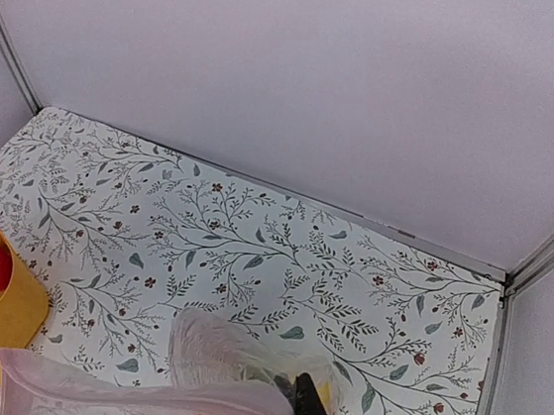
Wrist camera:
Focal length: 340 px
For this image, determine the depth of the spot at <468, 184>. Somewhere near 39.8cm.
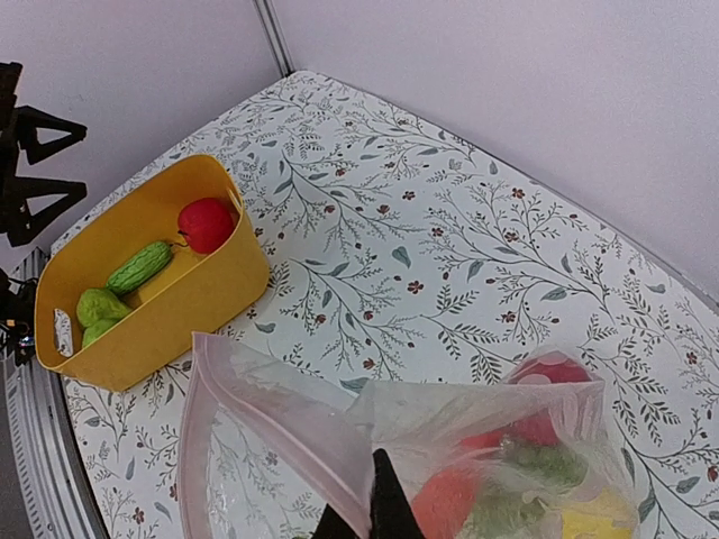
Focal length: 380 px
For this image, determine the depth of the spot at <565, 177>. Somewhere near 45.3cm.
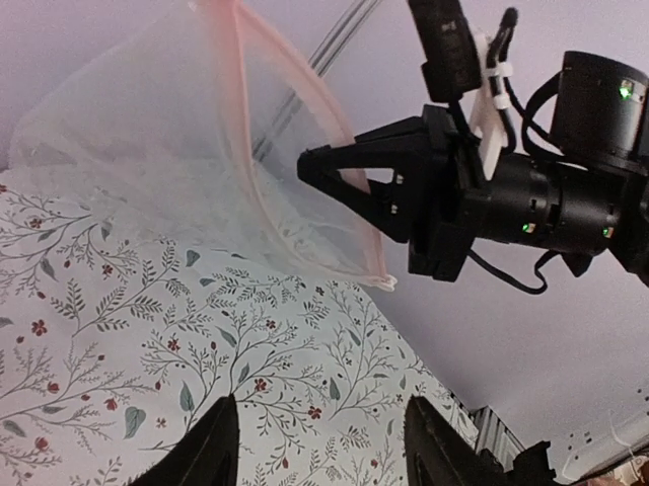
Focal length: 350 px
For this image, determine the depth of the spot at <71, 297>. Somewhere near 28.6cm.
